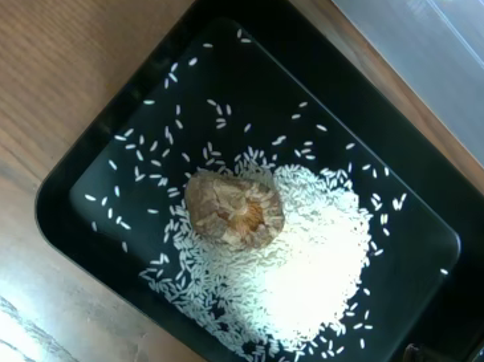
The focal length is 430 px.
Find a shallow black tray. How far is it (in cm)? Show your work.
Pixel: (277, 70)
Endpoints: (125, 87), (468, 350)
Size in the image = √((468 − 125)² + (350 − 87)²) = 432 px
Actual size ≈ 28.2 cm
Distance from the camera = focal length × actual size ÷ size in the image = 430 × 28.2 ÷ 432 = 28.1 cm
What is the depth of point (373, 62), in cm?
30.1
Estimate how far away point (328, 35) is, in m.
0.293
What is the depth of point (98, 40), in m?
0.259
